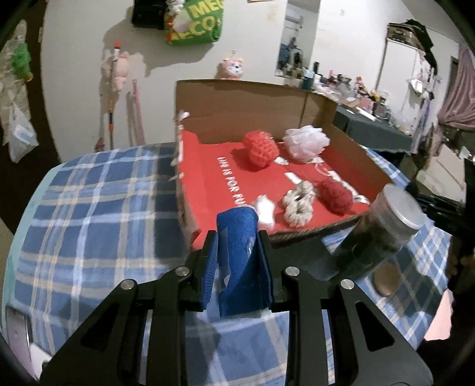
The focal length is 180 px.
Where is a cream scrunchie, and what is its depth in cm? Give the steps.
Location: (298, 203)
Opposite edges: (282, 204), (313, 204)
Size in pixels = 313 - 282 = 31 px
Physical size ≈ 4.3 cm
Depth = focal length × physical size / size in pixels = 180 × 4.3 / 31 = 25.0 cm
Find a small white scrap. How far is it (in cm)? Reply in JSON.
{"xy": [264, 207], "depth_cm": 22.7}
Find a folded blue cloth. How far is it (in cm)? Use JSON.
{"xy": [237, 246], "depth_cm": 10.8}
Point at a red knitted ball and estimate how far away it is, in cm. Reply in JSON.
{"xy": [261, 148], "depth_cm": 29.8}
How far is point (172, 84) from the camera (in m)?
0.986
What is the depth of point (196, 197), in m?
0.226
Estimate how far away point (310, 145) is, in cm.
33.7
